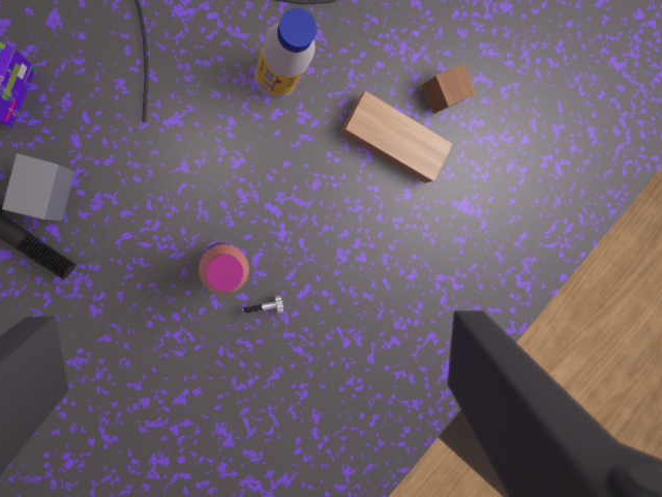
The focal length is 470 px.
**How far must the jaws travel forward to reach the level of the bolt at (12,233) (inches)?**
Around 12.5 inches to go.

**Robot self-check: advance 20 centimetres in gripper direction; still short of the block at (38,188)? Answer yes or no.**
Yes

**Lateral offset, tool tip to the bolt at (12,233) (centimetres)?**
Roughly 24.9 centimetres to the left for the bolt at (12,233).

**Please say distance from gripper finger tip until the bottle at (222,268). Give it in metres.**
About 0.279 metres.

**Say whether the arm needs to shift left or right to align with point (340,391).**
Right for point (340,391).

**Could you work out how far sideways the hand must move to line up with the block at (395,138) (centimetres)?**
Just about 11.6 centimetres to the right.

